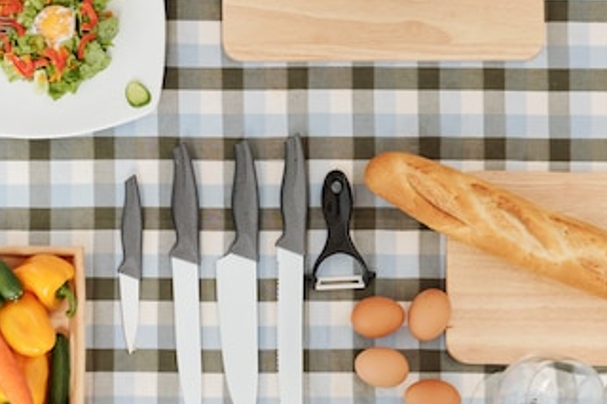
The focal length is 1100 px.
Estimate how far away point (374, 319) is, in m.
1.219
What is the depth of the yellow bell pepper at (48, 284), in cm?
118.0
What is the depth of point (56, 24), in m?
1.221
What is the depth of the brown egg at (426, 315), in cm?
121.4
